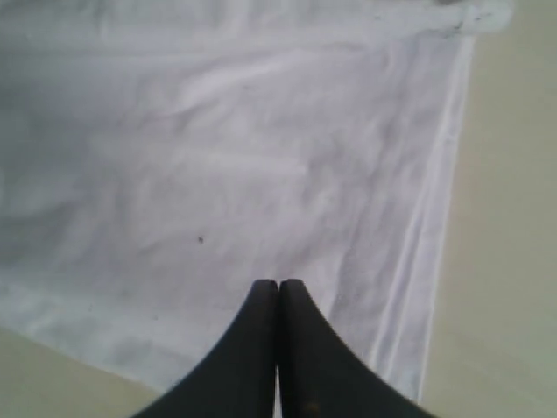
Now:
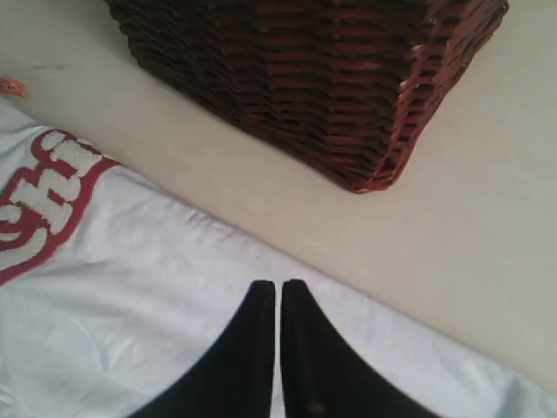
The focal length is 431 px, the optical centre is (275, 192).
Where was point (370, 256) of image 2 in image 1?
[218, 66]
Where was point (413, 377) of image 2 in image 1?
[281, 223]
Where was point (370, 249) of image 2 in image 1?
[218, 56]
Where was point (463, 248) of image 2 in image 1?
[351, 22]
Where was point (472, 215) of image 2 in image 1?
out of view
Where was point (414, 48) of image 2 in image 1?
out of view
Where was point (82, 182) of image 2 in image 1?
out of view
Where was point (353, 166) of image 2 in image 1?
out of view
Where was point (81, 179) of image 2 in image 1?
out of view
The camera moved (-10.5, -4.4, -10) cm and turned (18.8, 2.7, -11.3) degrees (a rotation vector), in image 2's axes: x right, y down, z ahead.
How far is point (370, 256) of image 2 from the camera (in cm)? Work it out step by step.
Match in image 1: (218, 66)
Lens distortion: small
Without the rotation = (218, 66) rotated by (-18.8, -2.7, 11.3) degrees = (211, 199)
Disparity in x = 211 - 370 = -159 px
Pixels from centre = 211 - 275 = -64 px
Depth = (focal length · move right - pixels from centre · move ahead) / disparity = (431 · (-10.5) - (-64) · (-10)) / (-159) = (-4525.5 - 640) / (-159) = -5165.5 / (-159) = 32.5 cm
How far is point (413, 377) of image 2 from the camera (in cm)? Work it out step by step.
Match in image 1: (281, 223)
Lens distortion: small
Without the rotation = (281, 223) rotated by (-18.8, -2.7, 11.3) degrees = (239, 372)
Disparity in x = 239 - 413 = -174 px
Pixels from centre = 239 - 275 = -36 px
Depth = (focal length · move right - pixels from centre · move ahead) / disparity = (431 · (-10.5) - (-36) · (-10)) / (-174) = (-4525.5 - 360) / (-174) = -4885.5 / (-174) = 28.1 cm
